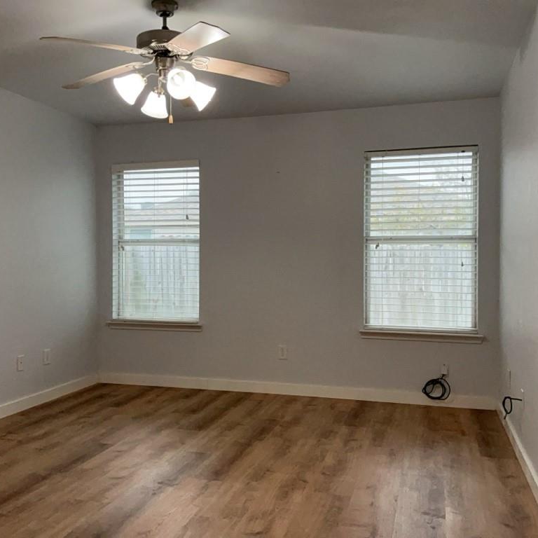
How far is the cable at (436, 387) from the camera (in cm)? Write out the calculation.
Edge pixels: (421, 389), (451, 389)
Physical span ≈ 23.2 cm
Apparent span = 451 - 421 = 30 px
Focal length ≈ 560 px
Depth = focal length × physical span / apparent span = 560 × 23.2 / 30 = 433.1 cm
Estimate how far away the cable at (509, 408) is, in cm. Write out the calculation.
Edge pixels: (521, 398), (504, 417)
Physical span ≈ 14.5 cm
Apparent span = √((521 - 504)² + (417 - 398)²) = 25 px
Depth = focal length × physical span / apparent span = 560 × 14.5 / 25 = 324.8 cm
